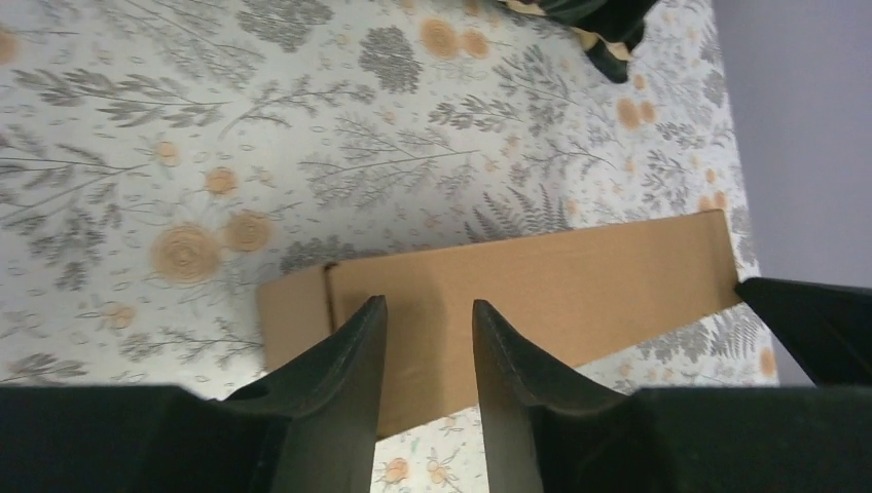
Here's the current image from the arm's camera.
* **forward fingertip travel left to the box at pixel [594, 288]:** 4.1 centimetres.
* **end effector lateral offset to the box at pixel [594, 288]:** Right: 7.7 centimetres.
